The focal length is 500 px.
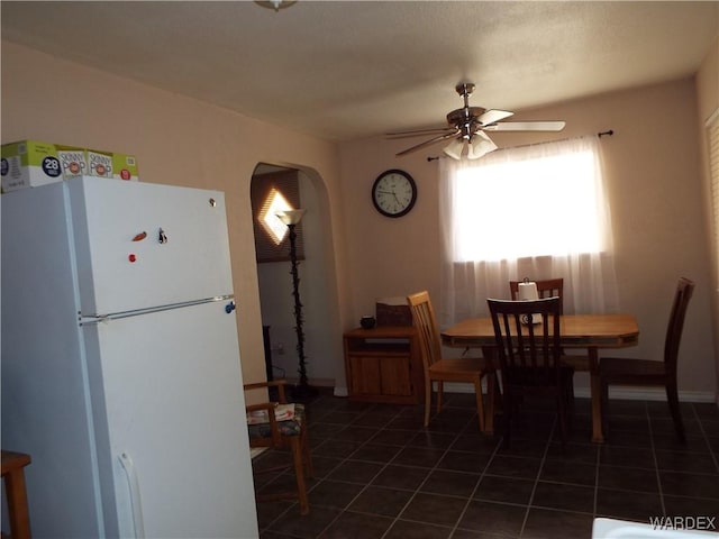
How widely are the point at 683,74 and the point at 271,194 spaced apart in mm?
3606

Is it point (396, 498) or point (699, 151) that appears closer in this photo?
point (396, 498)

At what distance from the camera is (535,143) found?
4.13m

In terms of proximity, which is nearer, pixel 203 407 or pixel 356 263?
pixel 203 407

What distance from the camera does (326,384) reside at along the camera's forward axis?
5.07m

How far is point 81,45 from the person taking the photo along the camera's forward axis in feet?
7.53

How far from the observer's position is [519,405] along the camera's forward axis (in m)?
3.90

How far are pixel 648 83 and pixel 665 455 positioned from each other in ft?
8.52

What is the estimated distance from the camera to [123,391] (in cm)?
167

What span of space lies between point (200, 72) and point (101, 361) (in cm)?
177

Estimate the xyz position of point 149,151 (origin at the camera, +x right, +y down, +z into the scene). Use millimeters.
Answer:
(-1194, -676, 2857)

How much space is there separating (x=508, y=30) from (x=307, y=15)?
40.2 inches

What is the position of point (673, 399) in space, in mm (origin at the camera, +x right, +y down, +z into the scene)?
(1926, 796, 3074)

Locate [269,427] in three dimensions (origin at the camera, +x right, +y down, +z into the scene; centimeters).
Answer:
(-49, 85, 269)

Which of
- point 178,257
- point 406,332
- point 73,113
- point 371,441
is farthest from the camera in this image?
point 406,332

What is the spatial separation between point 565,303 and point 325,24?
116 inches

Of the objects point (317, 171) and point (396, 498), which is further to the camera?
point (317, 171)

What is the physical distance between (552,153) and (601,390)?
6.20 ft

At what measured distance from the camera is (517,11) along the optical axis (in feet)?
7.50

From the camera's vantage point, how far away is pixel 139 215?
178 centimetres

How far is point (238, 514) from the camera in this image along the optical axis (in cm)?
215

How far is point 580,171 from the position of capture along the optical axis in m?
3.97

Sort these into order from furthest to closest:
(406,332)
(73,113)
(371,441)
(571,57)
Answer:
(406,332), (371,441), (571,57), (73,113)
